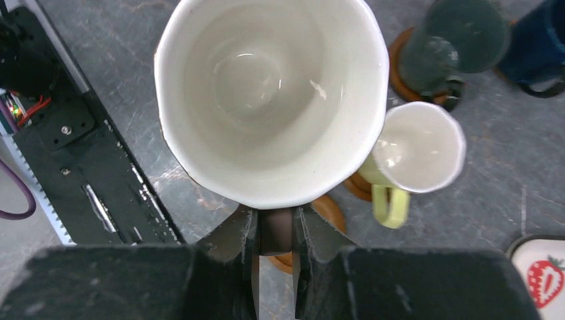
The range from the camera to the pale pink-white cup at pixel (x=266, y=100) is 0.133 meters.
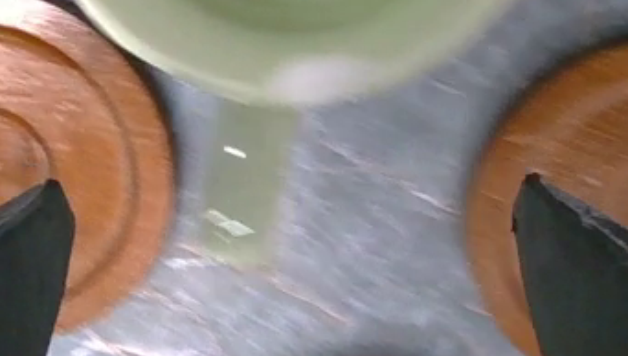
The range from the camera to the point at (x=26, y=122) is 0.227 meters.
